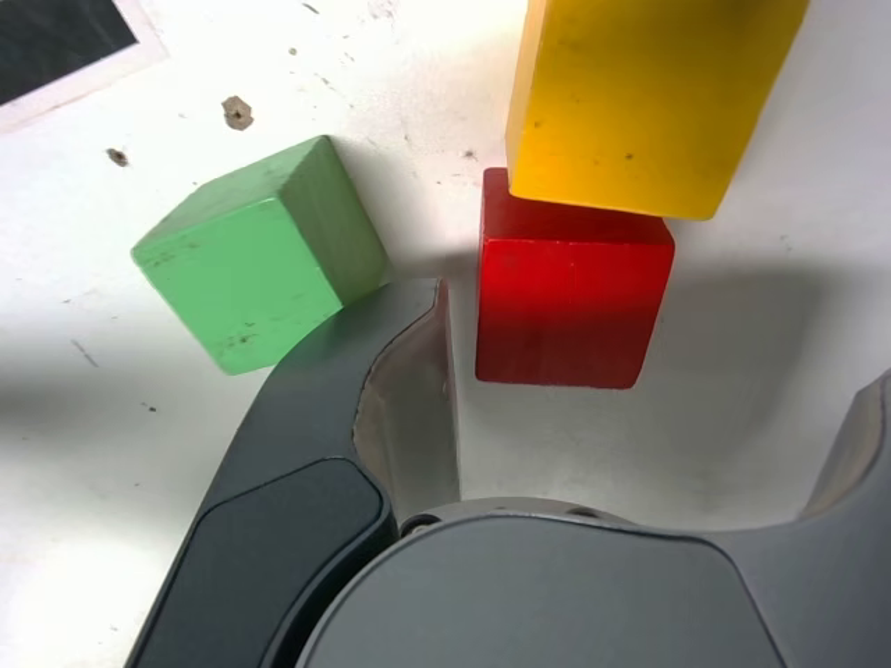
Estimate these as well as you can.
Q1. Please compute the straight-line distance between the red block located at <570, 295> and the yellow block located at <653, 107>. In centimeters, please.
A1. About 4.0 centimeters apart.

